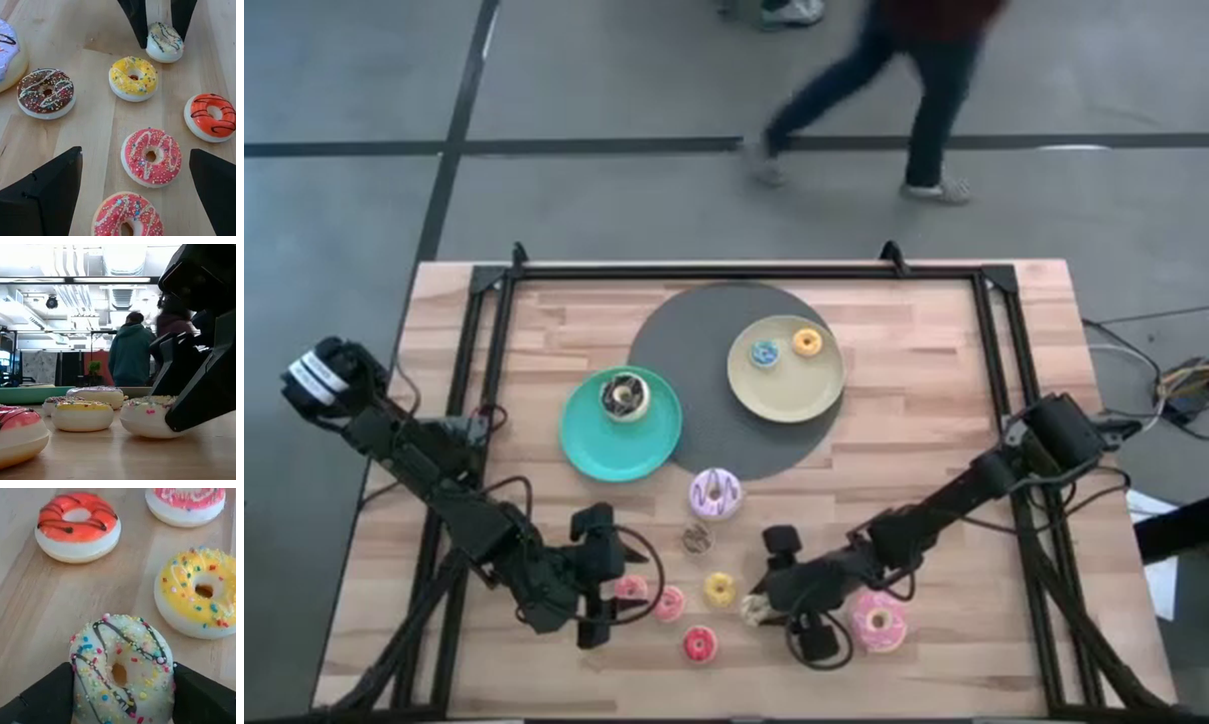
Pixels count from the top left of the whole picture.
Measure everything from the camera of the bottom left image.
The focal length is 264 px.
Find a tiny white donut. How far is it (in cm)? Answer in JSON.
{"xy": [121, 677], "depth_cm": 10.0}
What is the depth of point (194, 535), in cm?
16.3
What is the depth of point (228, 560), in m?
0.127
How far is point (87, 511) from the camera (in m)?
0.148
